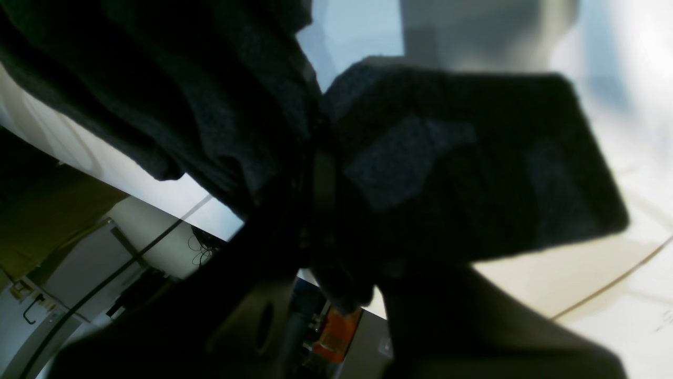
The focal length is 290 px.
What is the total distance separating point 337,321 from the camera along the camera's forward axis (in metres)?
1.69

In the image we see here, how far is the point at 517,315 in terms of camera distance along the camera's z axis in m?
0.05

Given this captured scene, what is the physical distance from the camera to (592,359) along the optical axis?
0.131 ft
